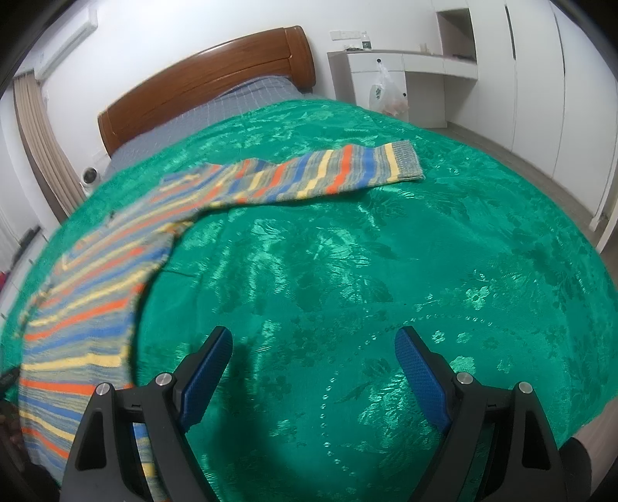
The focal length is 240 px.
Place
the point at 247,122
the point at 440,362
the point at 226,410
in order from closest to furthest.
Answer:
the point at 440,362 < the point at 226,410 < the point at 247,122

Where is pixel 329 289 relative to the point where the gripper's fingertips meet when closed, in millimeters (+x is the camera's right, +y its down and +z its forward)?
(9, -22, 10)

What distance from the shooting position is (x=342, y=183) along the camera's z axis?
0.705 feet

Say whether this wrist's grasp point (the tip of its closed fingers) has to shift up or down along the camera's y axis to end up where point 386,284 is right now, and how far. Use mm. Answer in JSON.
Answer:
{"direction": "up", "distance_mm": 26}

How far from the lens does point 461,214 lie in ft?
0.477

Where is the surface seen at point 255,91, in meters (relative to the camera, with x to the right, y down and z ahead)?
(-0.371, -1.131, 1.209)

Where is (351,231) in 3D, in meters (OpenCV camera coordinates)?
(0.029, -0.025, 0.172)

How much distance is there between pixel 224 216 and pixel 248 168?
11.5 centimetres

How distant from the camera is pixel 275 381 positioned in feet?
0.352

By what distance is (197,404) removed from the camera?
66 millimetres

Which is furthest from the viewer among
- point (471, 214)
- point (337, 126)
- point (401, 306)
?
point (337, 126)

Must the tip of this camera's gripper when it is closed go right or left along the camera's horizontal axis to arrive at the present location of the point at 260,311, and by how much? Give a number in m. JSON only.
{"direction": "left", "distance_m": 0.032}

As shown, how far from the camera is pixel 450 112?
1.809 metres

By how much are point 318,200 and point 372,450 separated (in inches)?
7.66

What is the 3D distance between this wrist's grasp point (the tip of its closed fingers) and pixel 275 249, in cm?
7.2

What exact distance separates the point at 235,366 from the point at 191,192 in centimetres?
26.8

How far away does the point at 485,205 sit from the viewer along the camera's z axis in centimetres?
14.3

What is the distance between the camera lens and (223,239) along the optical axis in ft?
0.647

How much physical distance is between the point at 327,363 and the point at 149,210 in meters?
0.346

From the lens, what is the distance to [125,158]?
110.0 centimetres

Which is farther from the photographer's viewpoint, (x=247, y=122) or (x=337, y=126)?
(x=247, y=122)

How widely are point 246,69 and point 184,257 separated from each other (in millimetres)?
1807

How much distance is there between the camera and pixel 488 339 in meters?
0.088

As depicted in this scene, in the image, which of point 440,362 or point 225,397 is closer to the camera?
point 440,362

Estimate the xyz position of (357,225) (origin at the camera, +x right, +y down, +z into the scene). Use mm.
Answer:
(34, -30, 176)

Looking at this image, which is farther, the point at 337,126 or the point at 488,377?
the point at 337,126

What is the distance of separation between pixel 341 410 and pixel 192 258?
0.167 m
